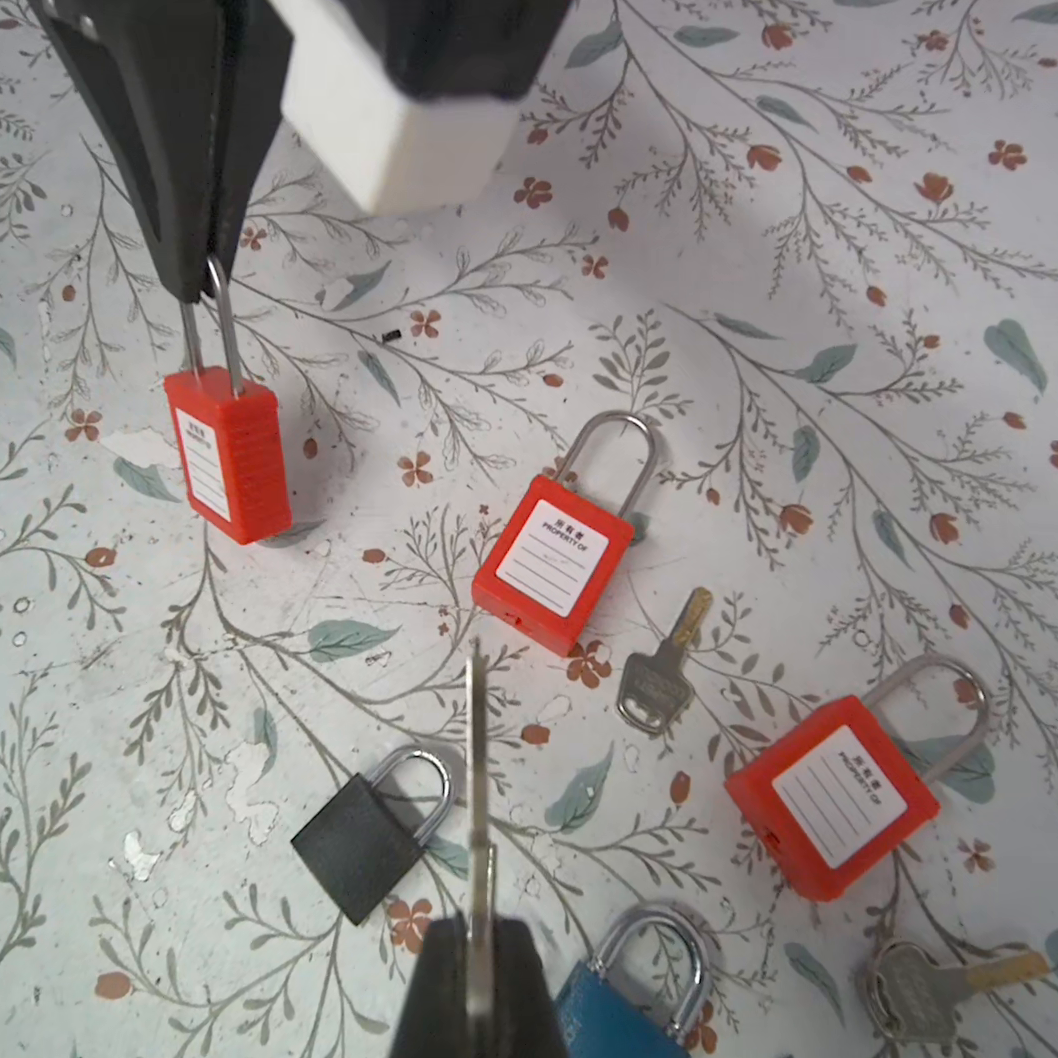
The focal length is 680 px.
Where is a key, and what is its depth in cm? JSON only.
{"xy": [657, 690], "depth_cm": 22.8}
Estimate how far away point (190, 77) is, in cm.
15.4
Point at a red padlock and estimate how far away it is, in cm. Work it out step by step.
Location: (550, 565)
Opposite edges: (527, 492), (624, 550)
Size in pixels = √((624 - 527)² + (550 - 492)²) = 113 px
Physical size ≈ 3.8 cm
Depth = focal length · physical size / size in pixels = 680 · 3.8 / 113 = 22.9 cm
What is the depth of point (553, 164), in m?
0.303
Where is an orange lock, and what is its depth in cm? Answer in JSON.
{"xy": [223, 411], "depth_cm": 20.2}
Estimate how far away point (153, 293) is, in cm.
28.4
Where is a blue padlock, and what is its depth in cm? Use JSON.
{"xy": [630, 1057], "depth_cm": 18.5}
